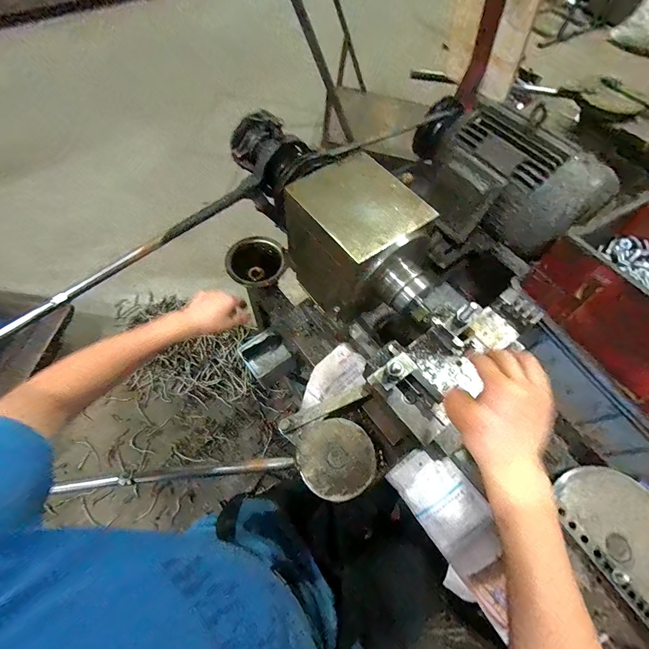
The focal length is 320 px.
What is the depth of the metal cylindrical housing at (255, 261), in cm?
72.5
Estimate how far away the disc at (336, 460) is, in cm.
42.5
